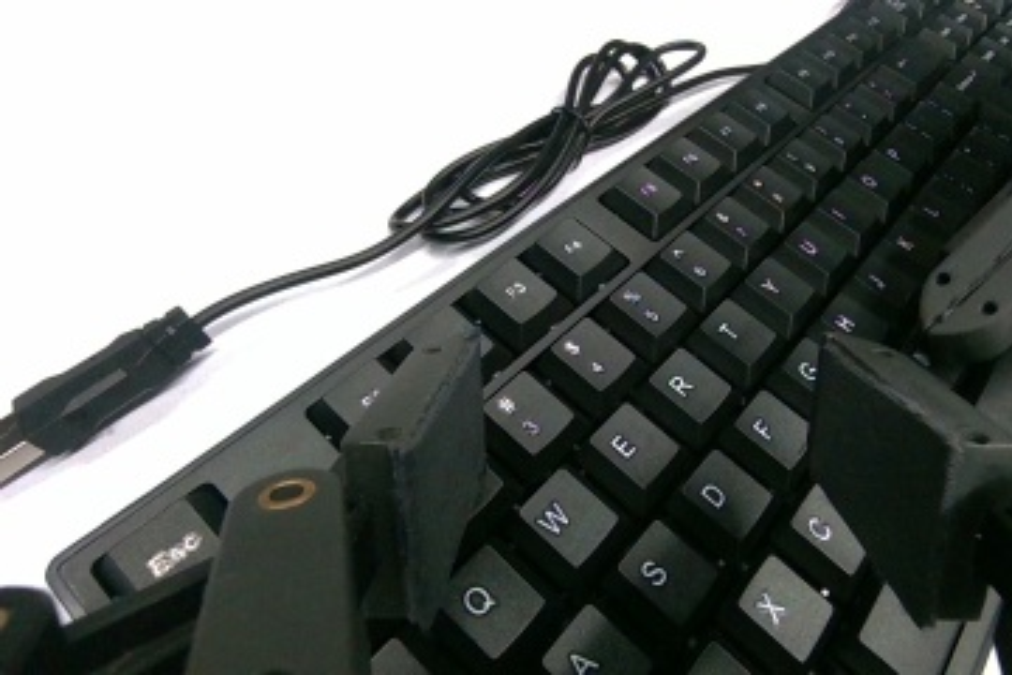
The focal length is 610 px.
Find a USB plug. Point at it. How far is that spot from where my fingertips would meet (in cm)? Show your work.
Where the fingertips would meet: pixel (647, 377), depth ≈ 11.4 cm
USB plug: pixel (77, 400), depth ≈ 11.8 cm
Ahead = object depth − fingertip depth = 11.8 − 11.4 = 0.4 cm
Right of the fingertips ≈ -11.1 cm
Down from the fingertips ≈ 0.5 cm
Distance = √(ahead² + right² + down²) = √(0.4² + (-11.1)² + 0.5²) = 11.1 cm
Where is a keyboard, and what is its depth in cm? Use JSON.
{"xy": [664, 555], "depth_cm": 10.7}
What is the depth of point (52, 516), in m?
0.114
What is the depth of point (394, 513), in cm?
6.7
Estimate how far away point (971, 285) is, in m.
0.140
